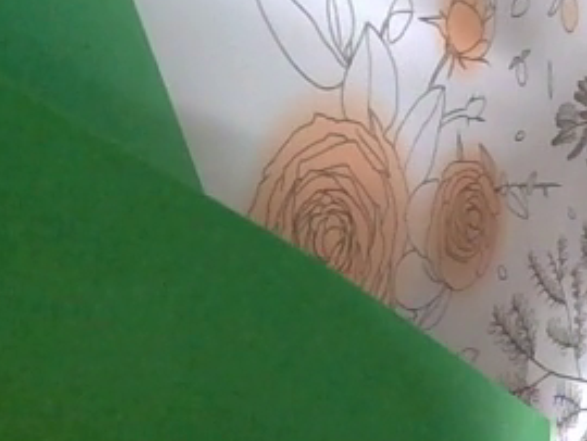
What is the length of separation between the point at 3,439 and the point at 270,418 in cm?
2.5

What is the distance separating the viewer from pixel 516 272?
0.185 m

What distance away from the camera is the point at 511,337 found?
186mm

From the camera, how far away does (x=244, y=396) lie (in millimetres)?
87

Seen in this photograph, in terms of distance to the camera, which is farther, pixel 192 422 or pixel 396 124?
pixel 396 124

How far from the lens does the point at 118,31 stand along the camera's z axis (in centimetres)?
10.1

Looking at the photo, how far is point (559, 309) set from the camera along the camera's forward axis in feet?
0.672

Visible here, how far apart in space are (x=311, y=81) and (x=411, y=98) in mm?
27

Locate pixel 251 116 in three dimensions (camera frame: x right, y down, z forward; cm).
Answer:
(-0.6, -1.4, 12.0)

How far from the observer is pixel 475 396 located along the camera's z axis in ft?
0.311

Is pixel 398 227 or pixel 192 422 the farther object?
pixel 398 227

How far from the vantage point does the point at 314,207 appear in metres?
0.131

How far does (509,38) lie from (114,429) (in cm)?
12.4

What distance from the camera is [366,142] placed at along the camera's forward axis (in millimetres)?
140

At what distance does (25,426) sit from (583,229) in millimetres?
165

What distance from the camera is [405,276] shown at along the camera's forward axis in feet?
0.496

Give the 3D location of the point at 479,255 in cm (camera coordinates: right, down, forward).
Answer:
(3.8, 0.7, 17.1)

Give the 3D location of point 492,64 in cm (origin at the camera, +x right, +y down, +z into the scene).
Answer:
(4.1, -3.2, 17.0)

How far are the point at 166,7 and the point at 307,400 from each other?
52 millimetres
